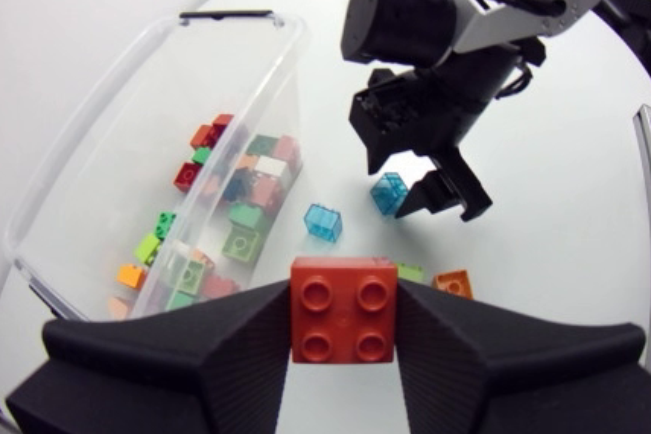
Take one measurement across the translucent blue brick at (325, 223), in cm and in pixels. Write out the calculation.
Real span ≈ 3.8 cm
Edges: (307, 215), (342, 230)
Span in pixels = √((342 − 307)² + (230 − 215)²) = 38 px
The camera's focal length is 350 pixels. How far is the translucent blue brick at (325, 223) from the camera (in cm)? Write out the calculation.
Depth = focal length × real span / span in pixels = 350 × 3.8 / 38 = 35.0 cm
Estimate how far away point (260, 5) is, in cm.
60.7
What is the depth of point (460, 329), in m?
0.054
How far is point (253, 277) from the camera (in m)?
0.338
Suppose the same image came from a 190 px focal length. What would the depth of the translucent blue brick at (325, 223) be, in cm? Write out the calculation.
Depth = focal length × real span / span in pixels = 190 × 3.8 / 38 = 19.0 cm
